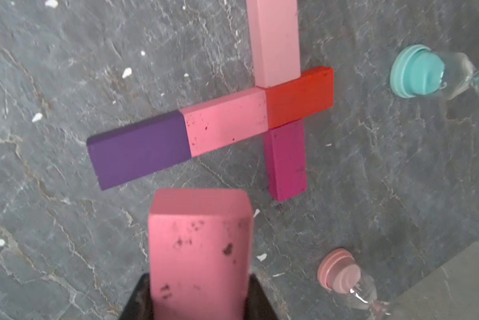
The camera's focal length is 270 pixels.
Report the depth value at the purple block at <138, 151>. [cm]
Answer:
16.6 centimetres.
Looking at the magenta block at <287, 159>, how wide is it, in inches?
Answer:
1.3 inches.
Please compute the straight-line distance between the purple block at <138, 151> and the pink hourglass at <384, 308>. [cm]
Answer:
24.7 centimetres.
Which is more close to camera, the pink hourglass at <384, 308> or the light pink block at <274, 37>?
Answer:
The light pink block.
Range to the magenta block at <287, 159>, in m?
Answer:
0.209 metres.
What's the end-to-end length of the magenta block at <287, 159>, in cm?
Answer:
5.8 centimetres.
